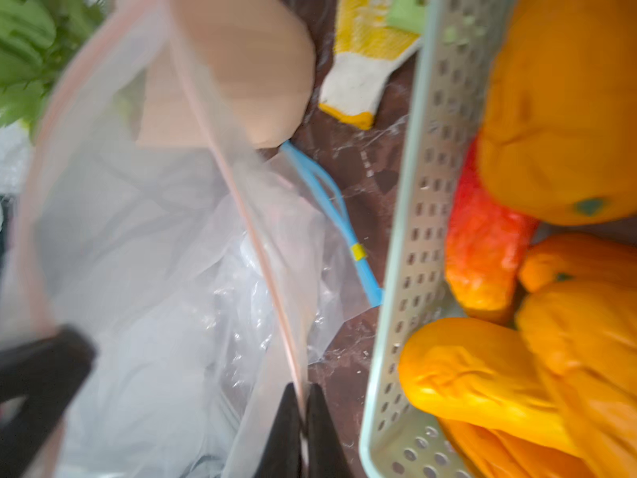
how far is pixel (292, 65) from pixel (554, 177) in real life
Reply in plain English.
They're about 282 mm apart.
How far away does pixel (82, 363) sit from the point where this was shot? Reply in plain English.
Roughly 78 mm.
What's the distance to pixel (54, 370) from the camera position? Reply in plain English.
It's roughly 73 mm from the lens.
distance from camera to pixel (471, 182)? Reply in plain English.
167 mm or so.
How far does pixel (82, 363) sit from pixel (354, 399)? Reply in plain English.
Roughly 290 mm.
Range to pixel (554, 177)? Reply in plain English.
98 mm, roughly.
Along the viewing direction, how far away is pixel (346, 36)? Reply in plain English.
It's about 278 mm away.
